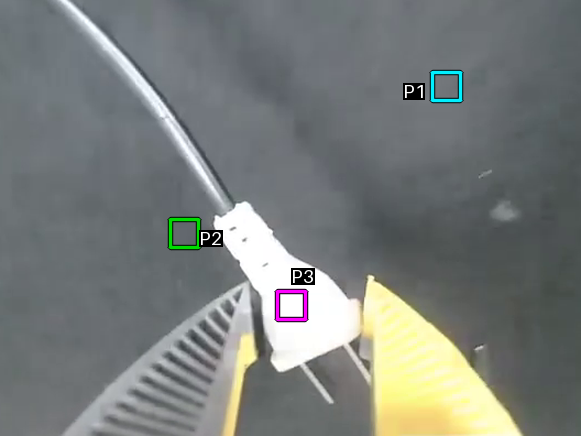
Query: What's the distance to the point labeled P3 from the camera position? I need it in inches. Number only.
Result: 4.6
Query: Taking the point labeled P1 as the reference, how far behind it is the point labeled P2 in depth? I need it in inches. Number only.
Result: 1.2
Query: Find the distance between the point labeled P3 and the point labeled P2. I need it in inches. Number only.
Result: 3.1
